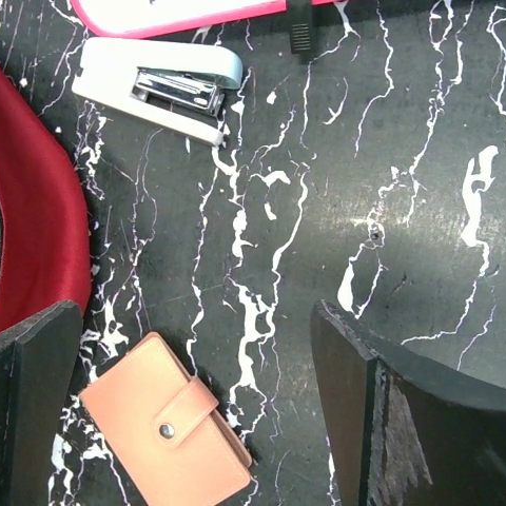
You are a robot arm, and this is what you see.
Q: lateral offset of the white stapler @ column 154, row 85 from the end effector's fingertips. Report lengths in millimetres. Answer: left 27 millimetres
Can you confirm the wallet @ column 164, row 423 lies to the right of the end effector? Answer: no
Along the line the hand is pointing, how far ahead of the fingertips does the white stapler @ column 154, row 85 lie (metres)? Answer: 0.173 metres
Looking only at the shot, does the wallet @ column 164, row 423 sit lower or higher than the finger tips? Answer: lower
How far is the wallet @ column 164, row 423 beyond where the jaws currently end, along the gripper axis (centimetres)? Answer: 2.0 centimetres
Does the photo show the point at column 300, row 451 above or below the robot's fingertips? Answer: below
